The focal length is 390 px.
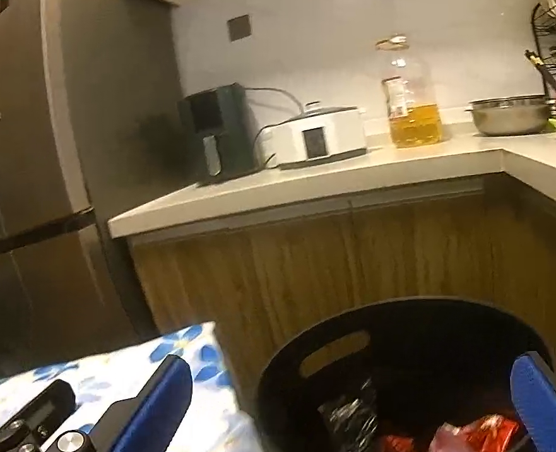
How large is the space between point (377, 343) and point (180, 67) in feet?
4.586

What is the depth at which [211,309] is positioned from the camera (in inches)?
39.58

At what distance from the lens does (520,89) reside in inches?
43.40

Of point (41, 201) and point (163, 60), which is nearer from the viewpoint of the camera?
point (41, 201)

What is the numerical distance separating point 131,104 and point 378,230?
864 mm

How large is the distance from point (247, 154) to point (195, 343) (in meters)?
0.804

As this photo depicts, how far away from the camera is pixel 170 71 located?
4.520 ft

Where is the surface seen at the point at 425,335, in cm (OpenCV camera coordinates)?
(14.2, 10.7, 35.1)

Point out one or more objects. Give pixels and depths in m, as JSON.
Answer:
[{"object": "counter", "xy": [339, 175], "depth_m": 0.803}, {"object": "red wrapper", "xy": [485, 437], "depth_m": 0.280}, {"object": "black bag", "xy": [353, 424], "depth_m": 0.329}]

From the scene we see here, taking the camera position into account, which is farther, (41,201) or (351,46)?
(351,46)

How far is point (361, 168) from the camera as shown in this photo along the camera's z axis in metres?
0.784

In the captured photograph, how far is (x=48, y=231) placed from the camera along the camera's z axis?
93.4 cm

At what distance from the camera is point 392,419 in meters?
0.381

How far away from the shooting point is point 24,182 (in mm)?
917

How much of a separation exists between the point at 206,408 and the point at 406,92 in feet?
3.188

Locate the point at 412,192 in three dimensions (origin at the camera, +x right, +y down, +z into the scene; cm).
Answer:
(27.9, -7.3, 78.1)

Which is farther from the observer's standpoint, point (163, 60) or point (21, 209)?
point (163, 60)

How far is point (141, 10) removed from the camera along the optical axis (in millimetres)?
1189
